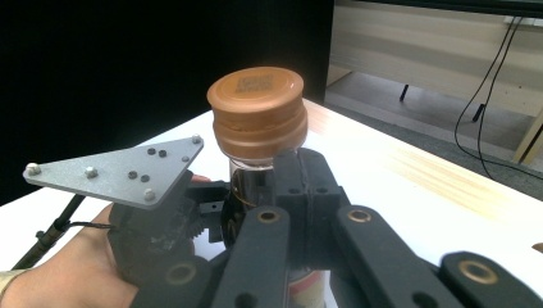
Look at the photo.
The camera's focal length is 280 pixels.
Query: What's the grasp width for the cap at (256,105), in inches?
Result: roughly 1.6 inches
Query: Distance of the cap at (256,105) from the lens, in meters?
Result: roughly 0.110 meters
